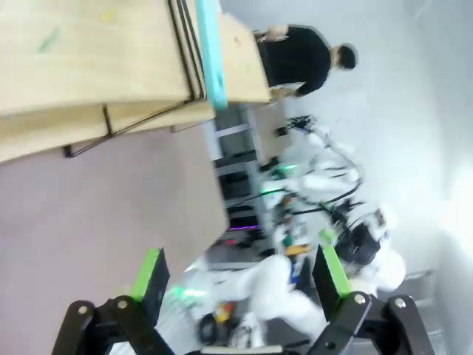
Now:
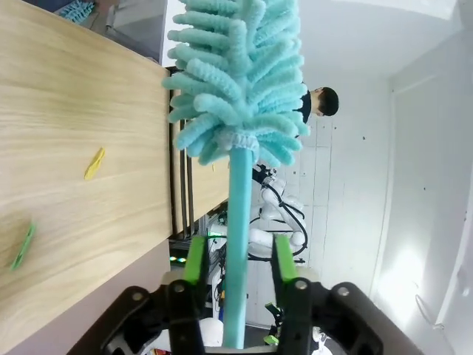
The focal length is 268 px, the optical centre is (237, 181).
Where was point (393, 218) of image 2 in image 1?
[444, 146]
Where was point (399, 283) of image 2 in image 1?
[463, 211]
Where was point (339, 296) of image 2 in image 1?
on the gripper
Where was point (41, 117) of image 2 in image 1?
out of view
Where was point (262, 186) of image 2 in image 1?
[305, 133]
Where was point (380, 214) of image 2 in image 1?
[431, 144]
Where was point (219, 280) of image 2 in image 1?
[284, 235]
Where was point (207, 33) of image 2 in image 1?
out of view
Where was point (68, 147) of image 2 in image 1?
[86, 0]
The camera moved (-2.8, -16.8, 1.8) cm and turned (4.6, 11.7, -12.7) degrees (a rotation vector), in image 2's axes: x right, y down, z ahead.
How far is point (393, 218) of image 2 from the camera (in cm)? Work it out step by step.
Match in image 1: (444, 146)
Lens distortion: too large to triangulate
Estimated depth ≈ 291.3 cm
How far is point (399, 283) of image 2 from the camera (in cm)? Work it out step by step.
Match in image 1: (463, 211)
Lens distortion: too large to triangulate
Estimated depth ≈ 250.0 cm
